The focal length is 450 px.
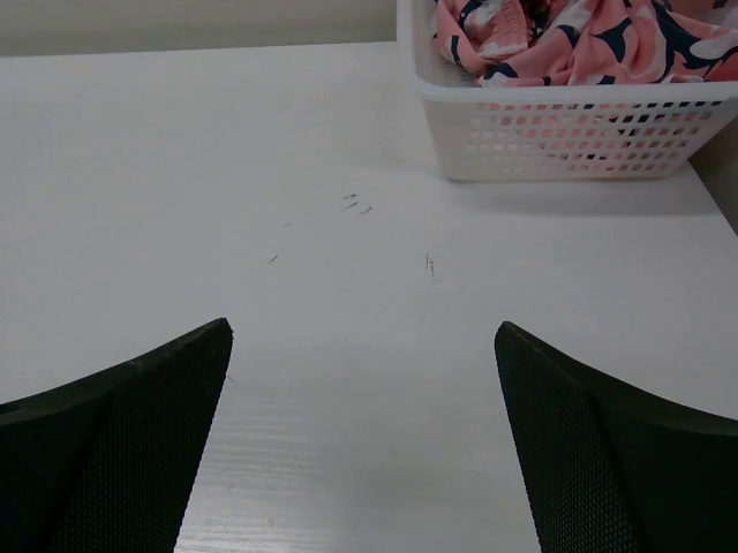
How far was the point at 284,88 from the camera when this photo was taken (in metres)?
0.502

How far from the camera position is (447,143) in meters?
0.341

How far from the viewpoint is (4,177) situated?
419 mm

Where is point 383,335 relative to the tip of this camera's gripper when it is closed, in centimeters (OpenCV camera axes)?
(0.9, 2.2, 14.8)

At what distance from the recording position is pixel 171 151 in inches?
17.14

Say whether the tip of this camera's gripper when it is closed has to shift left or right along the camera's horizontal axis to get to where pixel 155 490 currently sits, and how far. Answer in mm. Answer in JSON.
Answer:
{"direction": "left", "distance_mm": 45}

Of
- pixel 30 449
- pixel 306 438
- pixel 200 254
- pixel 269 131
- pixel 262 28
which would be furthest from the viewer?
pixel 262 28

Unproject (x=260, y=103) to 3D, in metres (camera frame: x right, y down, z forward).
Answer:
(-0.128, -0.183, 0.484)

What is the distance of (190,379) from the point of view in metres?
0.119

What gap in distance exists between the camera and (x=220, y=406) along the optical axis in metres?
0.273

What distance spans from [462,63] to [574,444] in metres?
0.444

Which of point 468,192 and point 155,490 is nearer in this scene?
point 155,490

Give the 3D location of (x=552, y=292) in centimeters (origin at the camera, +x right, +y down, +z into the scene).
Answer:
(12.0, 1.3, 31.3)

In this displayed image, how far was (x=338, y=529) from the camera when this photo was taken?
22.9 centimetres

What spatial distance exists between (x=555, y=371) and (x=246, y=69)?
54.3 cm

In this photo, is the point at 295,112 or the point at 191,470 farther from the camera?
the point at 295,112

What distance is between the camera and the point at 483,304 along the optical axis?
0.308 metres

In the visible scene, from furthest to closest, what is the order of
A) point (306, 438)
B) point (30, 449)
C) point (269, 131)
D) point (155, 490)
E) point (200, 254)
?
point (269, 131) > point (200, 254) > point (306, 438) > point (155, 490) > point (30, 449)

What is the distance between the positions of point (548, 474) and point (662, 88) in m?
0.276

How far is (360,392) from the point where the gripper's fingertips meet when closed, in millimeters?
135

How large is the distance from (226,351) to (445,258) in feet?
0.706

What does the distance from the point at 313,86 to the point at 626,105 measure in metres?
0.328

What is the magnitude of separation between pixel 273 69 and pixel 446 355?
41.5 cm

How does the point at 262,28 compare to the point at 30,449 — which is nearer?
the point at 30,449

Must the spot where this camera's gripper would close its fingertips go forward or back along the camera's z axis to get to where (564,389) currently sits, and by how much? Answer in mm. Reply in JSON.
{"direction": "back", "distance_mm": 54}

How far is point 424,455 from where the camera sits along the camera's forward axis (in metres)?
0.249

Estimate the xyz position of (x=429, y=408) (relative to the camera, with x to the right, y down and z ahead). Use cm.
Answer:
(3.0, 8.0, 26.6)
